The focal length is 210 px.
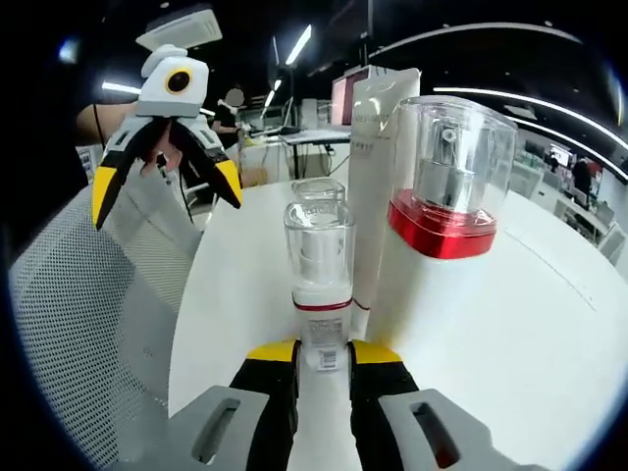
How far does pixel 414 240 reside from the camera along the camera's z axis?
6.4cm

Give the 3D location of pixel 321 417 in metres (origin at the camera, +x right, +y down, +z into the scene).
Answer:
(-0.004, 0.118, 0.105)

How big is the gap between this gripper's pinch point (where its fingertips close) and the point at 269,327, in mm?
81

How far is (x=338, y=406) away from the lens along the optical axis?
0.112 meters

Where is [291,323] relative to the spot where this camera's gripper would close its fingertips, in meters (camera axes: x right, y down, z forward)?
(-0.043, 0.016, 0.050)

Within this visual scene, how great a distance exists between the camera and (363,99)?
3.94 inches

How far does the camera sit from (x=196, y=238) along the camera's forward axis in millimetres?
312

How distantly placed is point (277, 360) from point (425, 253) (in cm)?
7.5

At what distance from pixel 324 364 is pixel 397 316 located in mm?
65

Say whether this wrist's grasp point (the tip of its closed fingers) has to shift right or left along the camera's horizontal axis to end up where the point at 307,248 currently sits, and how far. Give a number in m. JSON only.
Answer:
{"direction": "left", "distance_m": 0.019}

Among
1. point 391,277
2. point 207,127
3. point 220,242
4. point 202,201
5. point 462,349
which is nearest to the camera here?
point 391,277

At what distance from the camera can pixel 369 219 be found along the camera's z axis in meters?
0.119

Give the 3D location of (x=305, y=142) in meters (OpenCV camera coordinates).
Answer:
(-0.063, -0.303, 0.561)

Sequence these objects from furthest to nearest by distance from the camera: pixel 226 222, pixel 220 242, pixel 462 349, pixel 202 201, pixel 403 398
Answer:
pixel 202 201, pixel 226 222, pixel 220 242, pixel 462 349, pixel 403 398

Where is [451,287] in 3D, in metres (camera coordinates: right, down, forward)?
(0.045, 0.015, 0.063)

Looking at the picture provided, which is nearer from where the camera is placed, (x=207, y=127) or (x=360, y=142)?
(x=360, y=142)

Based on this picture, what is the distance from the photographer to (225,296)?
202 millimetres

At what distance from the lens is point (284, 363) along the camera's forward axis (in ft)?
0.255

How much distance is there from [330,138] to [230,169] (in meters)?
0.497

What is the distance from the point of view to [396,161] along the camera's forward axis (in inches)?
3.53

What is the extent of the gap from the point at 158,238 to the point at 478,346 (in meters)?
0.408

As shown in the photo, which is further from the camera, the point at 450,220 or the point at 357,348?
the point at 357,348

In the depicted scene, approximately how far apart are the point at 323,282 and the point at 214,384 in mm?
133

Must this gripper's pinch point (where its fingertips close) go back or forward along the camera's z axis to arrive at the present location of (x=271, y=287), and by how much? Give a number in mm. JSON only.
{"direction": "forward", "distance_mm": 90}

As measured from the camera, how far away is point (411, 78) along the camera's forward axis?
2.59 inches

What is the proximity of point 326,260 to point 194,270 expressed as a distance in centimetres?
24.1

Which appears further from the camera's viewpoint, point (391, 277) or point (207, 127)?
point (207, 127)
